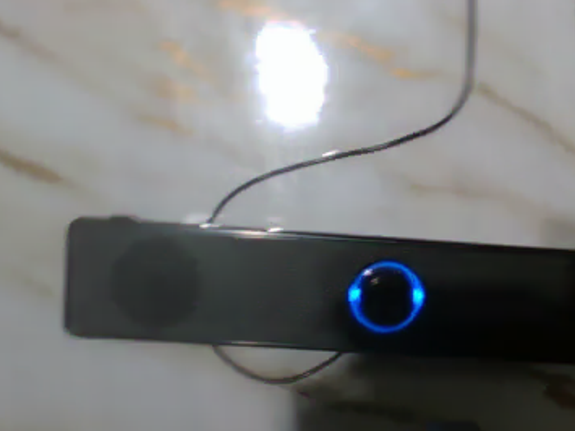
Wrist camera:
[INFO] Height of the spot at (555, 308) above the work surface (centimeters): 5
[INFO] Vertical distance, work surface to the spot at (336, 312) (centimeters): 5
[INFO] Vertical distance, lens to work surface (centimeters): 41
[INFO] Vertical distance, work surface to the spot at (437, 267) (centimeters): 5
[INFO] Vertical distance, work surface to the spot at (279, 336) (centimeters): 5
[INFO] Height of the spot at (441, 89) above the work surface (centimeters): 0
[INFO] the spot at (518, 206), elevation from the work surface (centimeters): 0
